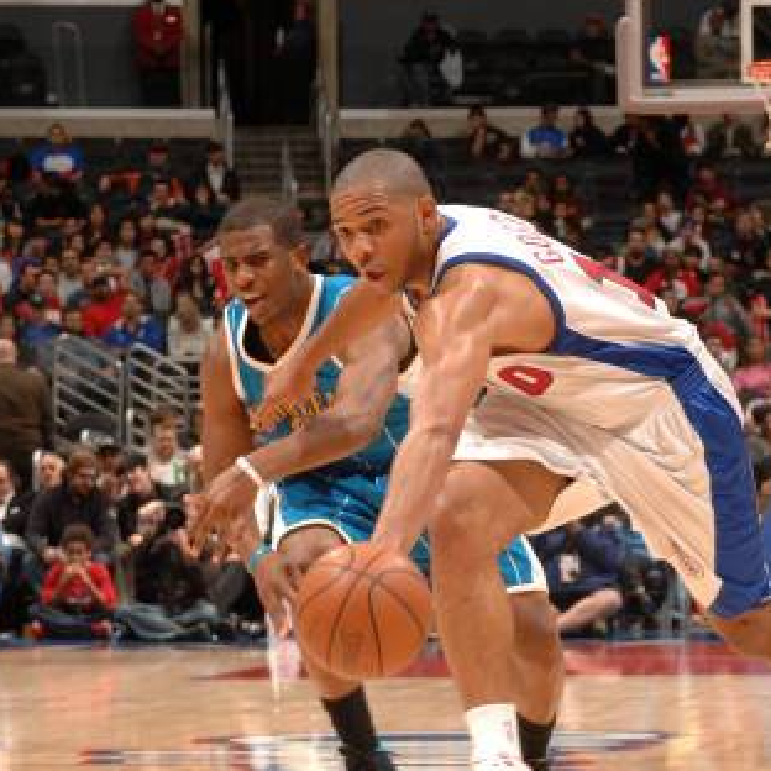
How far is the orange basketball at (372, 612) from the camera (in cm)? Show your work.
Endpoints: (293, 613), (433, 613)
Physical span ≈ 27.2 cm
Span in the image = 433 - 293 = 140 px
Focal length ≈ 2370 px
Depth = focal length * physical span / span in the image = 2370 * 27.2 / 140 = 460.5 cm
